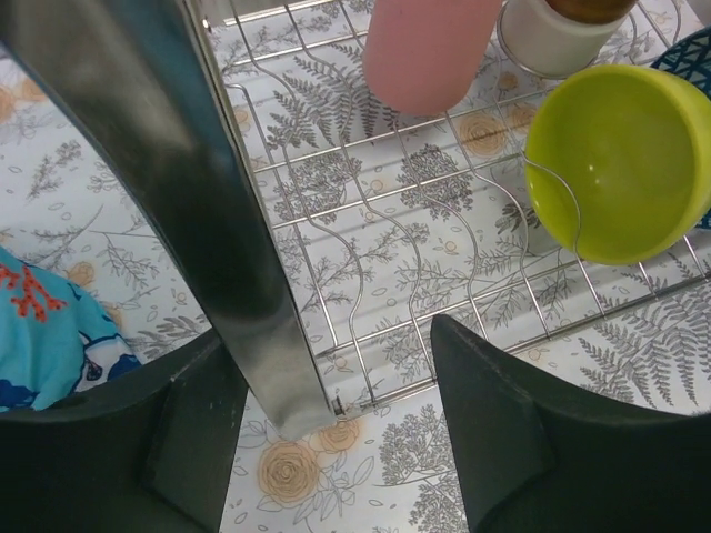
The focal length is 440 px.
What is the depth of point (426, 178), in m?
0.34
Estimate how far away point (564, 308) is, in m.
0.32
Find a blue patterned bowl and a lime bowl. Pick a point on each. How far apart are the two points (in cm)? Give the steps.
Blue patterned bowl: pixel (687, 60), depth ~ 26.8 cm
Lime bowl: pixel (623, 130), depth ~ 25.7 cm
Offset across the image ~ 6.5 cm
Depth offset = 26.8 - 25.7 = 1.1 cm
Straight-line distance = sqrt(offset across the image**2 + depth offset**2) = sqrt(6.5**2 + 1.1**2) = 6.6 cm
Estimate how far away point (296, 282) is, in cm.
31.2
